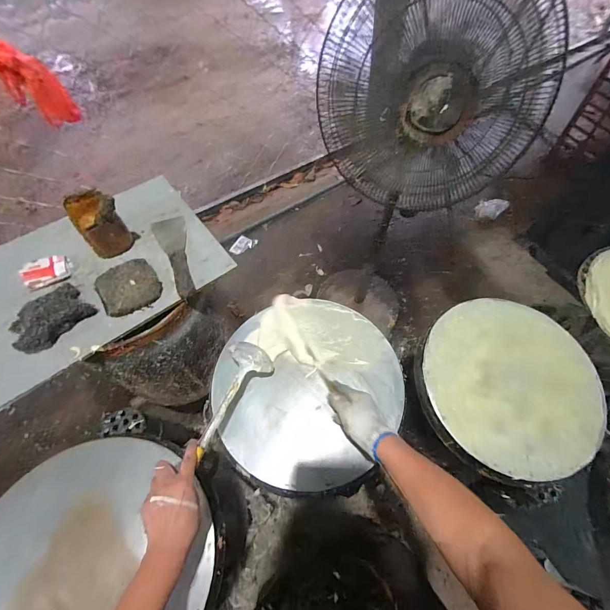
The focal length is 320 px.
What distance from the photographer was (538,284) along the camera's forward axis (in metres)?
1.802

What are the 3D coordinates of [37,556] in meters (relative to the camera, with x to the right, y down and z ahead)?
(-0.431, 0.410, 0.548)

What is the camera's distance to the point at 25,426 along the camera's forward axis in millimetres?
1395

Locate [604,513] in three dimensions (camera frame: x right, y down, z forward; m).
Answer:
(0.628, 0.437, 0.629)

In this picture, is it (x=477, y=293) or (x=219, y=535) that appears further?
(x=477, y=293)

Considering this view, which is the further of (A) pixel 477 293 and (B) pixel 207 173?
(B) pixel 207 173

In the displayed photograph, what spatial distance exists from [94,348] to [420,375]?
643 mm

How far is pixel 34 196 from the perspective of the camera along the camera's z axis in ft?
6.439

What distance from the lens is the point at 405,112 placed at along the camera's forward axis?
69.2 centimetres

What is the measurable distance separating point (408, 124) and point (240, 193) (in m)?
1.628

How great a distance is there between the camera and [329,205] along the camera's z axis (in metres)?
2.021

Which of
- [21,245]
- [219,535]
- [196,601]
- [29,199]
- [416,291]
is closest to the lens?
[196,601]

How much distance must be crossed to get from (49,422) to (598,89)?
11.413ft

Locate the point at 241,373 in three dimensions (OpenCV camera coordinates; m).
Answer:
(-0.113, 0.126, 0.598)

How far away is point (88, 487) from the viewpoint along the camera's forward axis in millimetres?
596

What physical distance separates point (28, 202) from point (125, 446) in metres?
2.007

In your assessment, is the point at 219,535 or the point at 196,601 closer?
the point at 196,601

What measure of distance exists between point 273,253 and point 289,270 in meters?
0.145

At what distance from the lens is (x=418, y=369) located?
697 millimetres

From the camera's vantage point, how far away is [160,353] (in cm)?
72.8

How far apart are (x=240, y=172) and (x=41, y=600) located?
215.9 cm

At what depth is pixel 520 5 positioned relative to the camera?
0.643 m

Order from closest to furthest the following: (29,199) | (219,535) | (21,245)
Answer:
(219,535), (21,245), (29,199)
